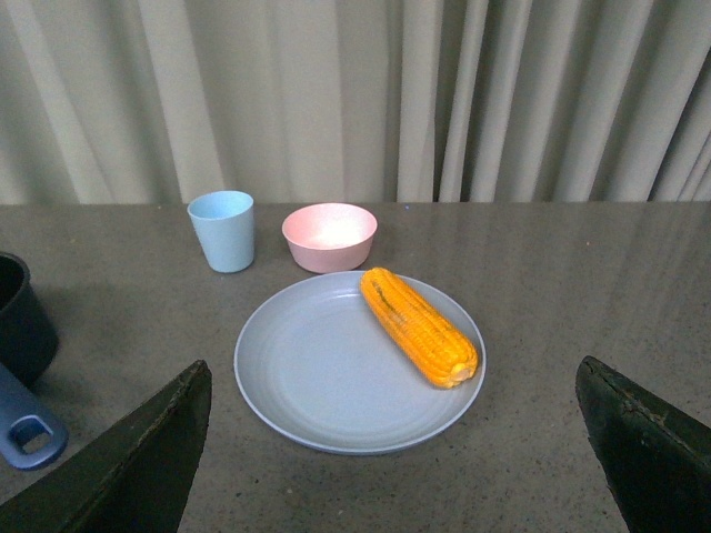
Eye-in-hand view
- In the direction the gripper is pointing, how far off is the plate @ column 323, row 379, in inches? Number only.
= 8.8
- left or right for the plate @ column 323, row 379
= left
